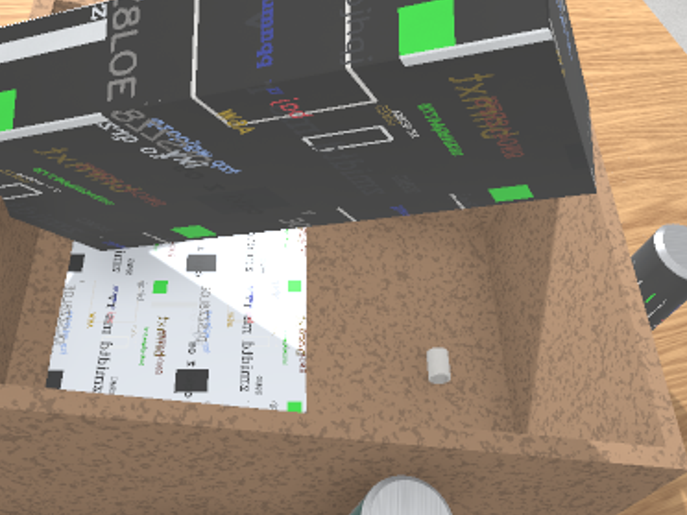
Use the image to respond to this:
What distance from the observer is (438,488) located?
0.475 metres

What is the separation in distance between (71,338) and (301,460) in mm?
176

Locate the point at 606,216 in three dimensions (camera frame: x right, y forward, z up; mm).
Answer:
(179, 565, 28)

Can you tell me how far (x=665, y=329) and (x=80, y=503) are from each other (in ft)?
1.744

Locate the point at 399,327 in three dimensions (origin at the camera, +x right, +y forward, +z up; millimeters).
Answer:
(46, 671, -57)

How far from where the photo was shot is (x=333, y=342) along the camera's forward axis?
645mm

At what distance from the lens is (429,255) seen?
0.724m

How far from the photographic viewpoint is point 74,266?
21.45 inches

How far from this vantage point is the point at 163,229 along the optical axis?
1.654 feet

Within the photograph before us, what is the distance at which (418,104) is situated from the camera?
0.332 m

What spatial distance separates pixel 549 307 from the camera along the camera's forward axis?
24.37 inches

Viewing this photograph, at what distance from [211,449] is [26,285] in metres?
0.250

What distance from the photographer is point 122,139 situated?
365 millimetres
